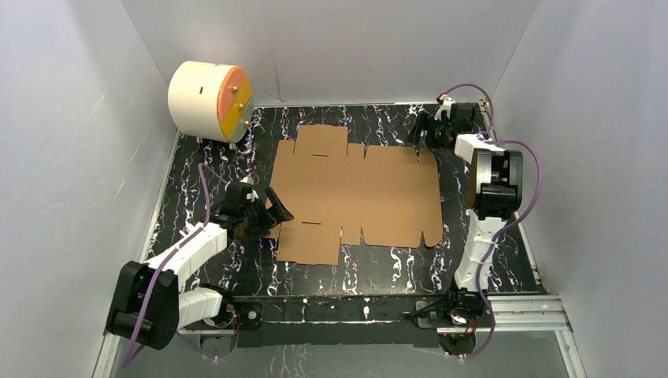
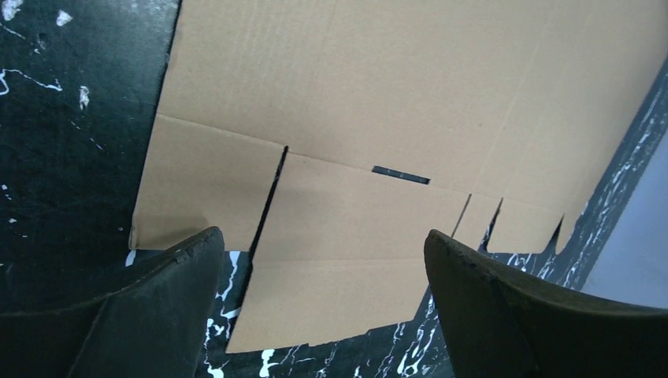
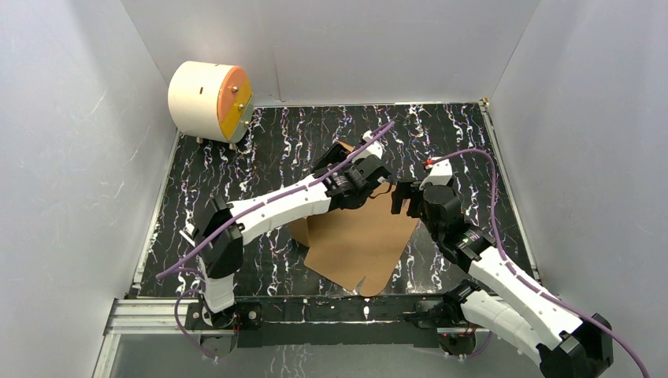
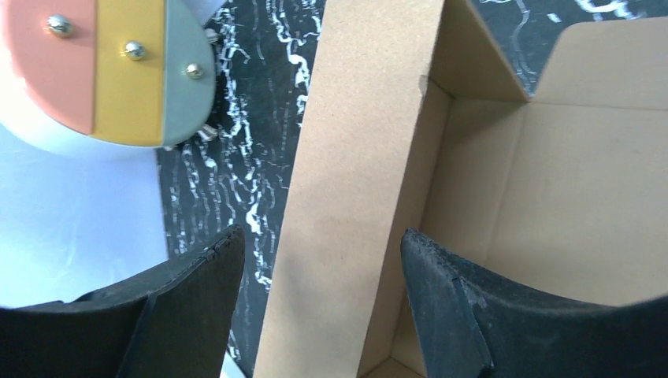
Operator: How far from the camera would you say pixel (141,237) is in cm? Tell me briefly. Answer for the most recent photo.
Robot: Depth: 63.2 cm.
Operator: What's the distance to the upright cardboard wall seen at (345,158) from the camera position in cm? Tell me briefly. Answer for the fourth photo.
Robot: The camera is 14.5 cm from the upright cardboard wall seen at (345,158).
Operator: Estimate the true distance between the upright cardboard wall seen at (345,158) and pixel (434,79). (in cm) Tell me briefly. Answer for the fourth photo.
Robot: The distance is about 14.4 cm.
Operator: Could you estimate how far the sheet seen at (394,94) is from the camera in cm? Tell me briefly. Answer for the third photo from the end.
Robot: I'd say 19.3 cm.
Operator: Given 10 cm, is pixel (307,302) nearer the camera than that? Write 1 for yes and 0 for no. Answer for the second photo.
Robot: 0
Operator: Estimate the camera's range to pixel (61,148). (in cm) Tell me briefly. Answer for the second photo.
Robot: The depth is 11.6 cm.
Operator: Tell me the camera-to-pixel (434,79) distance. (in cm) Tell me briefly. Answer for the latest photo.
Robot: Maybe 25.0 cm.
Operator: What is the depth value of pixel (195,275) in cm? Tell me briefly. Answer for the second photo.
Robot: Maybe 11.7 cm.
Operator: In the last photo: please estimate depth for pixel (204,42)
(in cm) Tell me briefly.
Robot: Close to 49.3 cm.
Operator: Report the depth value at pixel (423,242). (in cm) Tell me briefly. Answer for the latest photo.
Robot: Roughly 12.0 cm.
